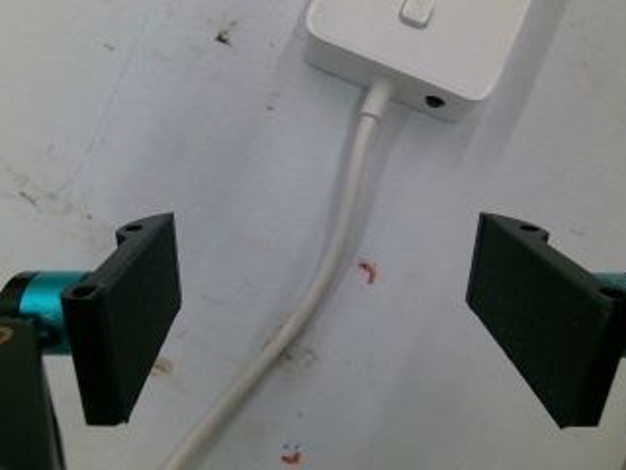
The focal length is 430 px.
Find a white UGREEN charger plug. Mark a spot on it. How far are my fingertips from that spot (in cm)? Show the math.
Where the fingertips would meet: at (324, 263), depth ≈ 11.4 cm
White UGREEN charger plug: at (433, 44), depth ≈ 17.9 cm
Forward = object depth − fingertip depth = 17.9 − 11.4 = 6.5 cm
Right of the fingertips ≈ 5.2 cm
Down from the fingertips ≈ -8.8 cm
Straight-line distance = √(forward² + right² + down²) = √(6.5² + 5.2² + (-8.8)²) = 12.1 cm
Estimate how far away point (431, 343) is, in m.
0.202
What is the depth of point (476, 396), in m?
0.200
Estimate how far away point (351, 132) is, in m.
0.207
